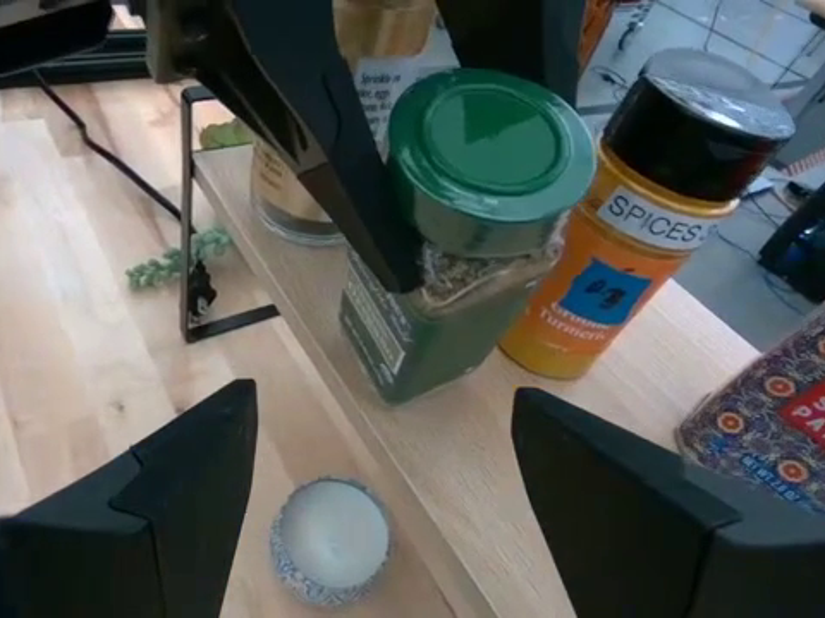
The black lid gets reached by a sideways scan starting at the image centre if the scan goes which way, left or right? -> Right.
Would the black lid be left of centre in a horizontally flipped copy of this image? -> Yes.
